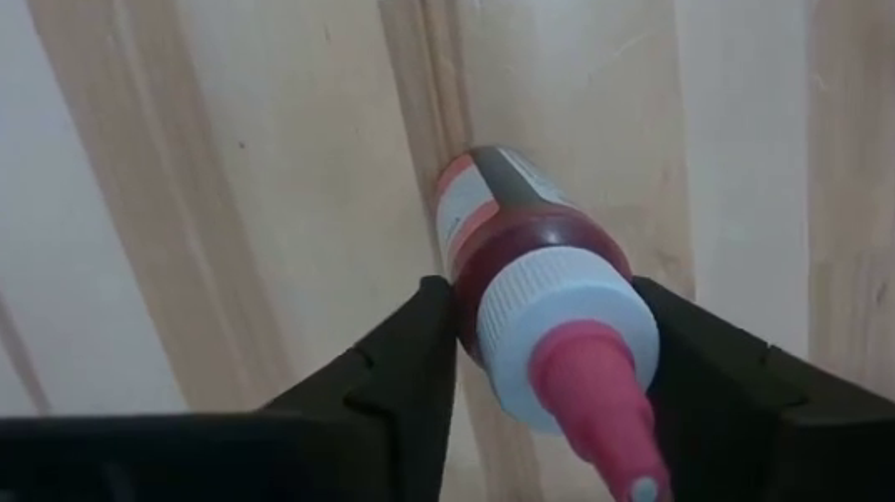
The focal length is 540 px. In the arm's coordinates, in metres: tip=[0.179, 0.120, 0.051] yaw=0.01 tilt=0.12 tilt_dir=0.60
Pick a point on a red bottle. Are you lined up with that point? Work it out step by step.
Red bottle: pixel (530, 259)
Going straight down, the gripper lands at: (541, 296)
Gap right in the picture: about -0.007 m
Gap up in the picture: about 0.016 m
Picture right, in the arm's axes = (cos(yaw), sin(yaw)) = (cos(0.01), sin(0.01)) = (1.000, 0.010)
Picture up, in the arm's axes = (-sin(yaw), cos(yaw)) = (-0.010, 1.000)
Move = gap right * picture right + gap up * picture up = -0.007 * (1.000, 0.010) + 0.016 * (-0.010, 1.000) = (-0.007, 0.016) m
New position = tip + move = (0.179, 0.120) + (-0.007, 0.016) = (0.172, 0.136) m
Distance to move = sqrt((-0.007)^2 + 0.016^2) = 0.017 m
Lined up (within 0.02 m)? 0.017 < 0.02, so yes
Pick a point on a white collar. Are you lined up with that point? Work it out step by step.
White collar: pixel (546, 294)
Going straight down, the gripper lands at: (541, 296)
Gap right in the picture: about -0.006 m
Gap up in the picture: about 0.015 m
Picture right, in the arm's axes = (cos(yaw), sin(yaw)) = (cos(0.01), sin(0.01)) = (1.000, 0.010)
Picture up, in the arm's axes = (-sin(yaw), cos(yaw)) = (-0.010, 1.000)
Move = gap right * picture right + gap up * picture up = -0.006 * (1.000, 0.010) + 0.015 * (-0.010, 1.000) = (-0.006, 0.015) m
New position = tip + move = (0.179, 0.120) + (-0.006, 0.015) = (0.173, 0.135) m
Distance to move = sqrt((-0.006)^2 + 0.015^2) = 0.016 m
Lined up (within 0.02 m)? 0.016 < 0.02, so yes
